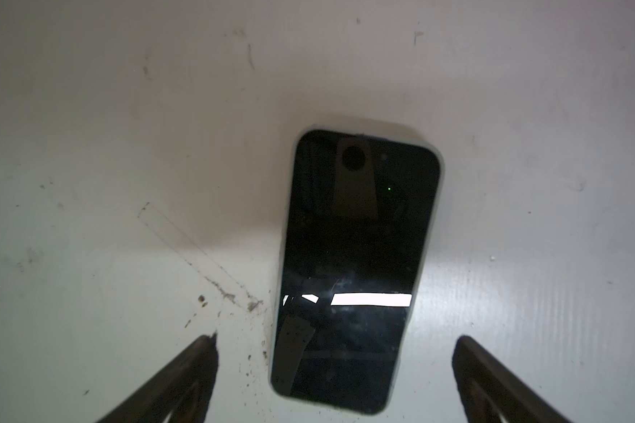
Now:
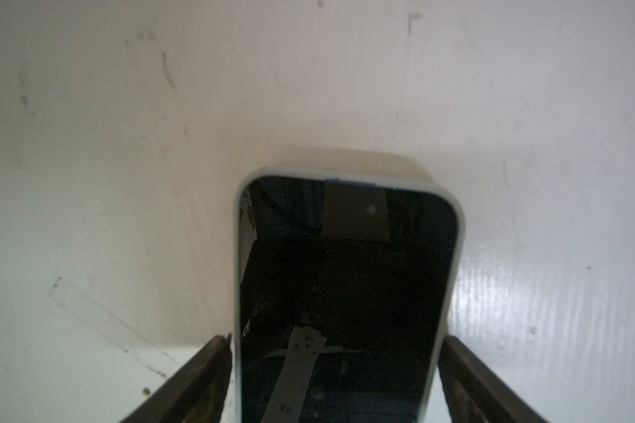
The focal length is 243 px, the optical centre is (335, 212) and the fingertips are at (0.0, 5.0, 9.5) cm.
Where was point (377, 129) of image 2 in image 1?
[390, 105]
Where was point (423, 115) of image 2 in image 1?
[421, 97]
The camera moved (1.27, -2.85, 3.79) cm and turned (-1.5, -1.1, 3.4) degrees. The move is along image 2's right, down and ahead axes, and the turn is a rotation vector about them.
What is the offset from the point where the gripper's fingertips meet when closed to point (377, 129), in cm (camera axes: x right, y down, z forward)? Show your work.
Match in image 1: (390, 105)
Lens distortion: small, but non-square pixels can throw off triangulation
Depth by eye ≈ 8.1 cm
Right of the camera ≈ 1.4 cm
Down from the camera ≈ -2.6 cm
Offset = (right, down, depth) - fingertips = (1.4, -2.6, 8.1) - (0.0, 5.0, 9.5) = (1.4, -7.6, -1.4) cm
Would the fingertips close on that exact spot? no
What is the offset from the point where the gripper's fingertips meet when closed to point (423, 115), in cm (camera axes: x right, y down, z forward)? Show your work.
Match in image 1: (421, 97)
Lens distortion: small, but non-square pixels can throw off triangulation
Depth by eye ≈ 7.9 cm
Right of the camera ≈ 2.9 cm
Down from the camera ≈ -3.0 cm
Offset = (right, down, depth) - fingertips = (2.9, -3.0, 7.9) - (0.0, 5.0, 9.5) = (2.9, -8.0, -1.6) cm
Would the fingertips close on that exact spot? no
